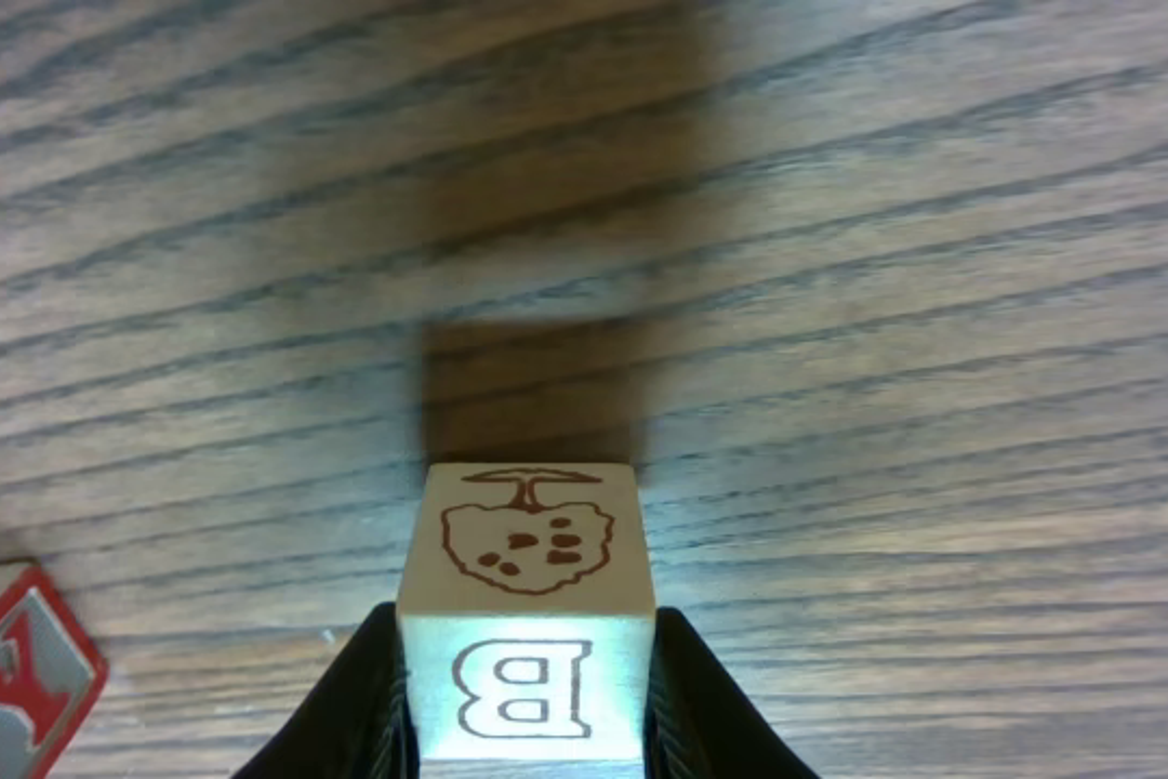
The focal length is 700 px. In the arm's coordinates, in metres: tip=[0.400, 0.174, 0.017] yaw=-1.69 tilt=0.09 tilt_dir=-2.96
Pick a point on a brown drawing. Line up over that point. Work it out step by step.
Brown drawing: pixel (524, 544)
Where the gripper would land: (552, 644)
Error right in the image ≈ -0.004 m
Error up in the image ≈ 0.016 m
Image right, in the arm's axes = (cos(yaw), sin(yaw)) = (cos(-1.69), sin(-1.69)) = (-0.119, -0.993)
Image up, in the arm's axes = (-sin(yaw), cos(yaw)) = (0.993, -0.119)
Move = error right × image right + error up × image up = -0.004 × (-0.119, -0.993) + 0.016 × (0.993, -0.119) = (0.016, 0.002) m
Target = tip + move = (0.400, 0.174) + (0.016, 0.002) = (0.416, 0.176) m
Length of the move = √(0.016² + 0.002²) = 0.016 m
Lined up to begin with (within 0.02 m)? 0.016 < 0.02, so yes
